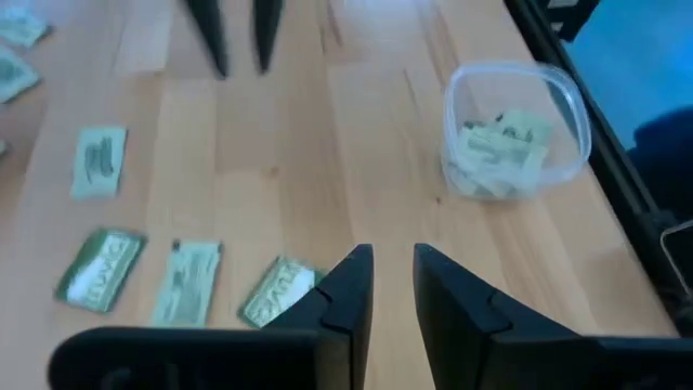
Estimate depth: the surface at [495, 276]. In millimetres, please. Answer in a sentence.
From the look of it, the surface at [495, 276] is 226mm from the camera.

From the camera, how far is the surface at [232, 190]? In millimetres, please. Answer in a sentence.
From the look of it, the surface at [232, 190] is 252mm from the camera.

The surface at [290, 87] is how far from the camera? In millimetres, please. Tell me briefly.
Measured from the camera, the surface at [290, 87] is 294mm away.

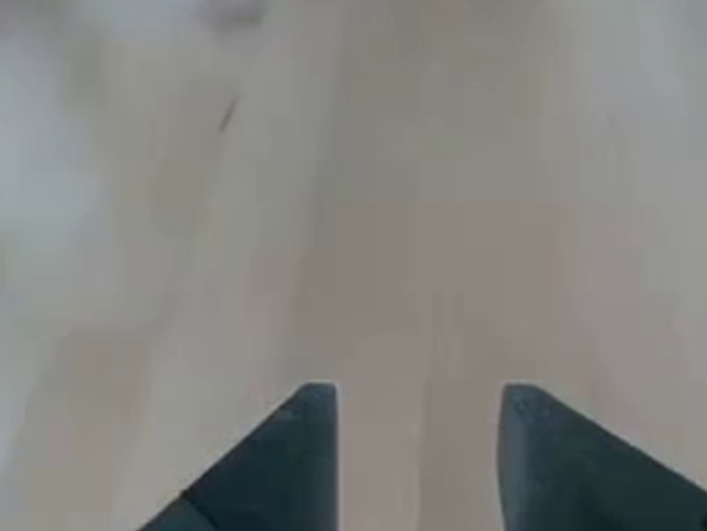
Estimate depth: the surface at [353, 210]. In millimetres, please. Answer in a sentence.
From the look of it, the surface at [353, 210] is 338mm from the camera.

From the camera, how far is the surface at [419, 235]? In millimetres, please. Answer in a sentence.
From the look of it, the surface at [419, 235] is 318mm from the camera.

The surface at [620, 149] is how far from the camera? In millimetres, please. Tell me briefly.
Measured from the camera, the surface at [620, 149] is 325mm away.

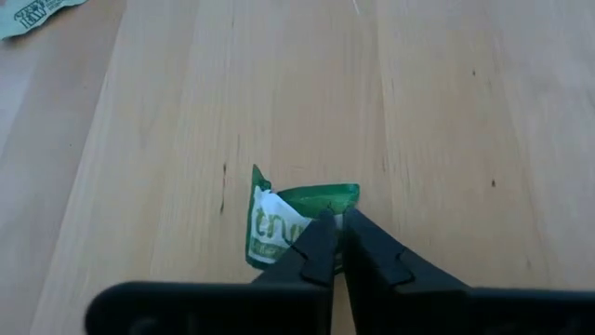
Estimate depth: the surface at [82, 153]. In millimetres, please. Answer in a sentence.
From the look of it, the surface at [82, 153] is 126mm from the camera.

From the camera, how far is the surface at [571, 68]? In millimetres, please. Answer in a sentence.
From the look of it, the surface at [571, 68] is 106mm from the camera.

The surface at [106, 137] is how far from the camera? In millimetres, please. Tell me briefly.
Measured from the camera, the surface at [106, 137] is 126mm away.

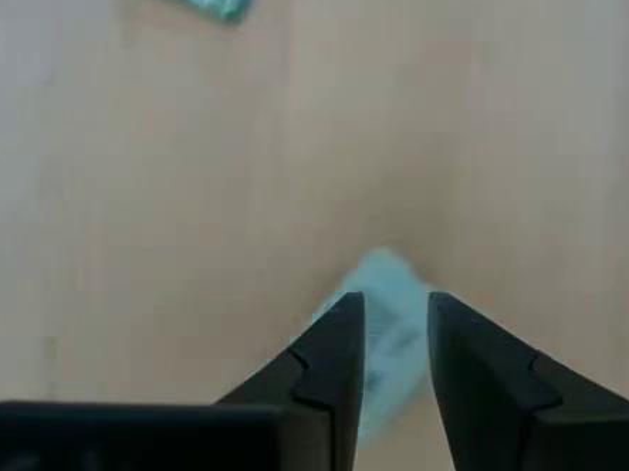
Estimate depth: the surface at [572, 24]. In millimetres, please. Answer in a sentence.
From the look of it, the surface at [572, 24] is 124mm from the camera.

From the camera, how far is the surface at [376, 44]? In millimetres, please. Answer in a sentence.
From the look of it, the surface at [376, 44] is 130mm from the camera.

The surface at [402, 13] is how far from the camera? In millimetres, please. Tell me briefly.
Measured from the camera, the surface at [402, 13] is 129mm away.

